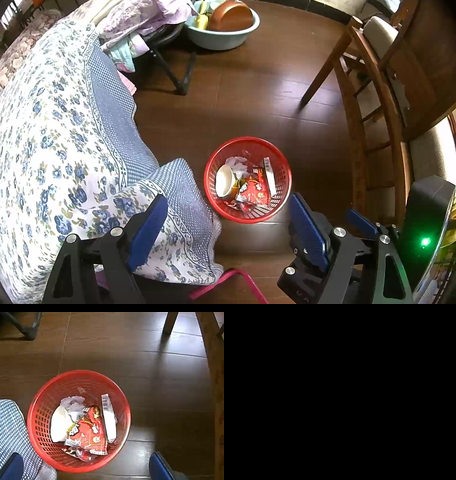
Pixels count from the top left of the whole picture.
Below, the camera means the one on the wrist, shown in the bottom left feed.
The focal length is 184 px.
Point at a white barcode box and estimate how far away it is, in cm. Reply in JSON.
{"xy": [109, 416], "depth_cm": 38.9}
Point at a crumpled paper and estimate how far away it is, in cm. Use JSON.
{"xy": [73, 404], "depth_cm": 43.6}
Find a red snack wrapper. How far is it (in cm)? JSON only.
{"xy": [89, 434], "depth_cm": 38.2}
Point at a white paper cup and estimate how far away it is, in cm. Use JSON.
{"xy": [58, 425], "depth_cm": 44.1}
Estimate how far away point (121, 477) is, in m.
0.483
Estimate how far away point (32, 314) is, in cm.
71.9
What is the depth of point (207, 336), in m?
0.265
